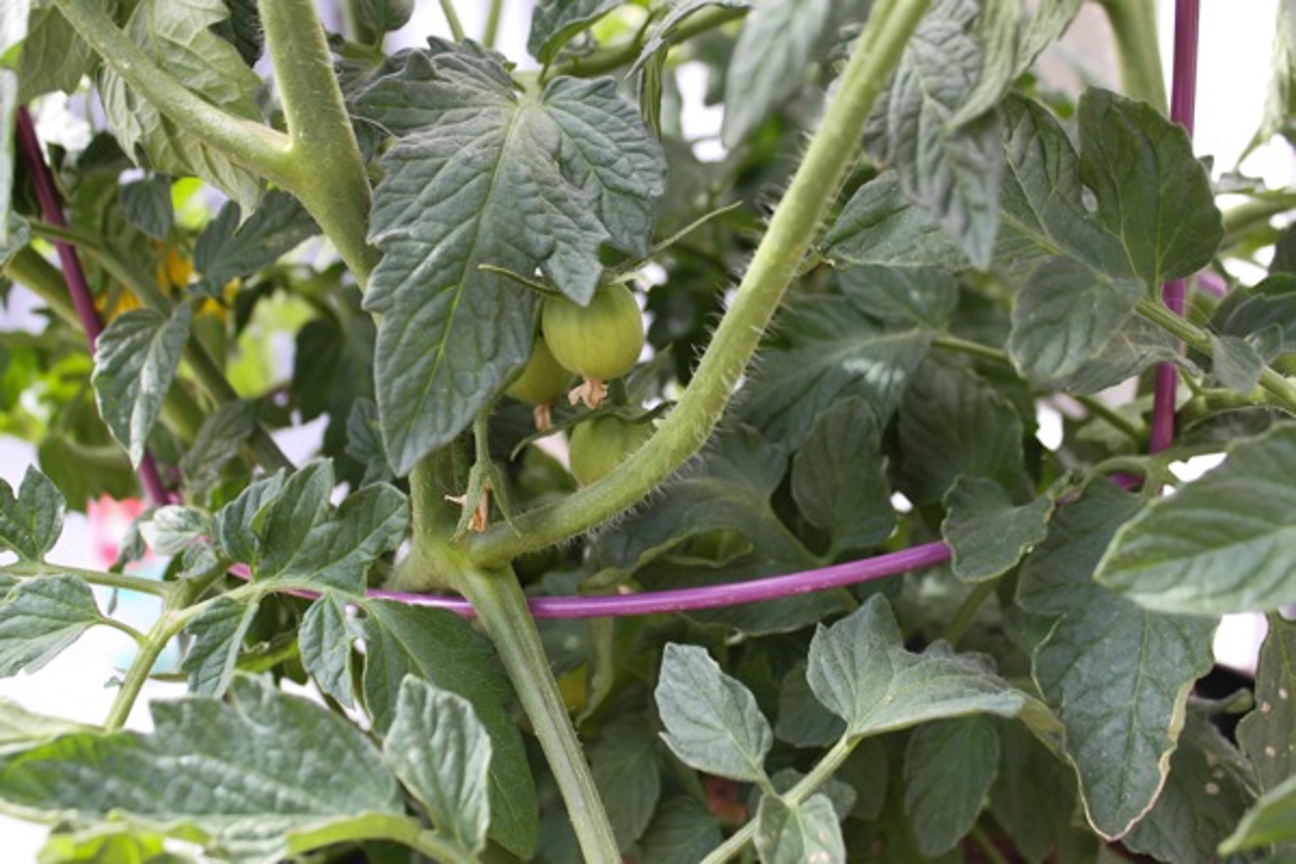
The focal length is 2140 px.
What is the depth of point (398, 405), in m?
0.438
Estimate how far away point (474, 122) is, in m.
0.467
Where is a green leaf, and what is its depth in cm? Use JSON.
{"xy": [491, 219], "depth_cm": 45.3}
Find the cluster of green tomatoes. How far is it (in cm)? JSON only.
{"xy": [590, 361], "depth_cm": 47.1}
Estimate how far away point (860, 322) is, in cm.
61.6
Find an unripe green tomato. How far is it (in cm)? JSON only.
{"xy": [595, 333], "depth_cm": 46.7}
